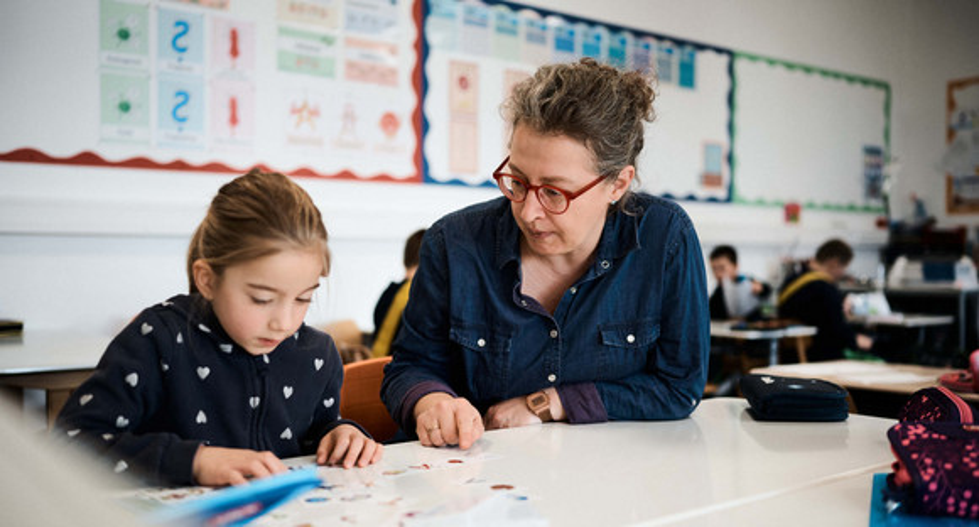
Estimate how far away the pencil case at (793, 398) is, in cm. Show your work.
Opposite edges: (742, 395), (848, 399)
True size ~ 19.8 cm
Apparent size = sqrt((848 - 742)**2 + (399 - 395)**2) = 106 px
Focal length ~ 790 px
Distance from the camera = focal length * true size / apparent size = 790 * 19.8 / 106 = 147.6 cm
